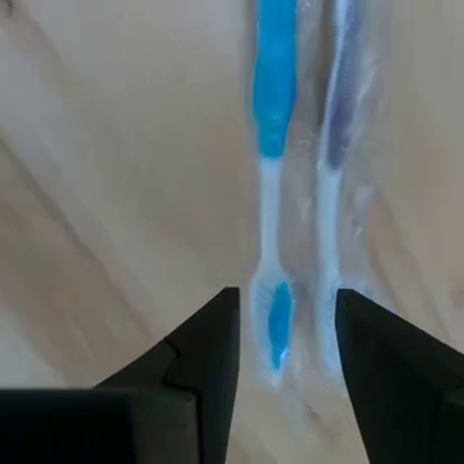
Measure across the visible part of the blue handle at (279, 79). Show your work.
Physical span ≈ 1.2 cm
Opposite edges: (254, 79), (295, 79)
Span in pixels = 295 - 254 = 41 px
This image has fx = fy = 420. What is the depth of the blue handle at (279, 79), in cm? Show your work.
Depth = focal length × physical span / span in pixels = 420 × 1.2 / 41 = 12.3 cm
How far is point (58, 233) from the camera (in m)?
0.13
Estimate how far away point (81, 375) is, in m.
0.14
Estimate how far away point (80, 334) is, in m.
0.14
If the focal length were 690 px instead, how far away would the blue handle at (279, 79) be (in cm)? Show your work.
Depth = focal length × physical span / span in pixels = 690 × 1.2 / 41 = 20.2 cm
